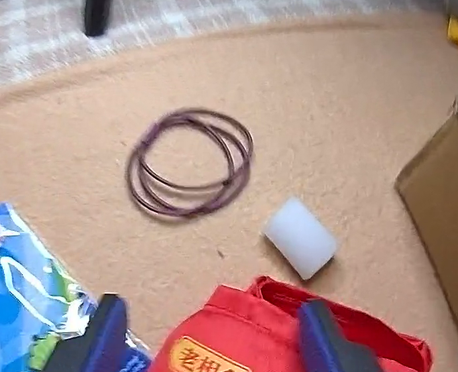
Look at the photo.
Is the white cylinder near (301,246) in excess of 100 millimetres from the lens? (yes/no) Yes.
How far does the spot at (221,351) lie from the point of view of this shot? ~120 millimetres.
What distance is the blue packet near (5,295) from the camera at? ~140 millimetres.
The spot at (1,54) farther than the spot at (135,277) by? ~49 millimetres.
